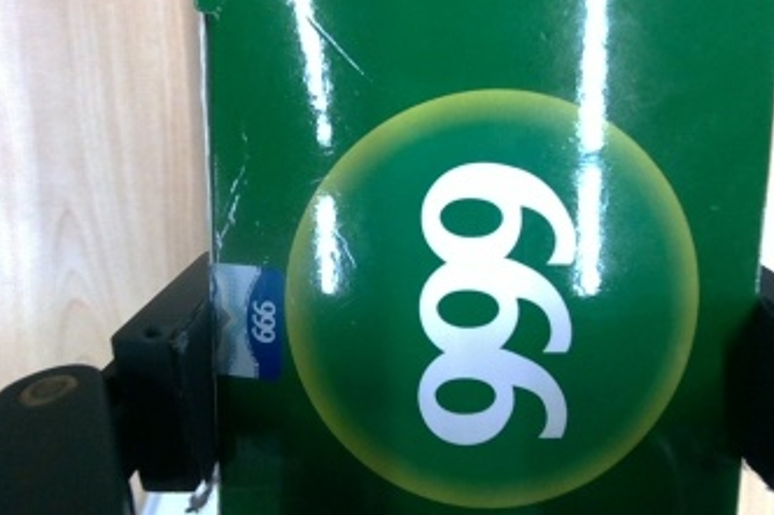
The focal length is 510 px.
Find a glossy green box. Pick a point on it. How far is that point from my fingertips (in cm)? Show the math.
Where the fingertips would meet: pixel (463, 266), depth ≈ 11.2 cm
Glossy green box: pixel (490, 124), depth ≈ 6.7 cm
Forward = object depth − fingertip depth = 6.7 − 11.2 = -4.5 cm
Right of the fingertips ≈ 0.0 cm
Down from the fingertips ≈ -2.2 cm
Distance = √(forward² + right² + down²) = √((-4.5)² + 0.0² + (-2.2)²) = 5.0 cm
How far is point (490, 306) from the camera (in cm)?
7.1
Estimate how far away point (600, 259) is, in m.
0.070
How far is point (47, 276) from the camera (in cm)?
25.4
